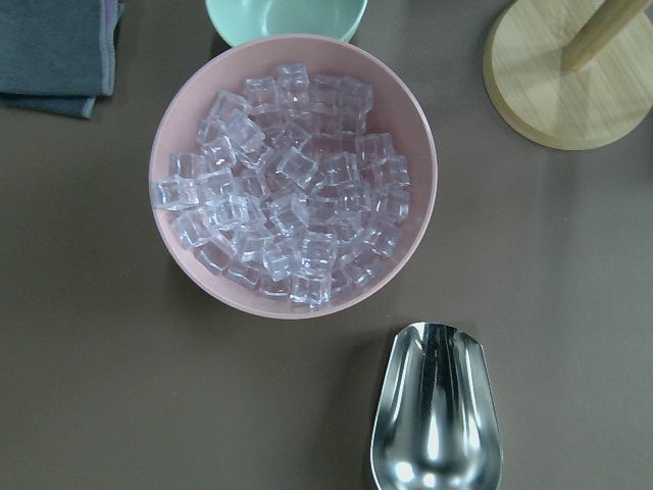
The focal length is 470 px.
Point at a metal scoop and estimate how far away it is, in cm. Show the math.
Location: (436, 429)
Endpoints: (379, 406), (493, 406)
Size in pixels = 493 - 379 = 114 px
Actual size ≈ 9.0 cm
Depth = focal length × actual size / size in pixels = 470 × 9.0 / 114 = 37.1 cm
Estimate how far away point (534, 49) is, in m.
0.409
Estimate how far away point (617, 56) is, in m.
0.404
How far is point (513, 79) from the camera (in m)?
0.407
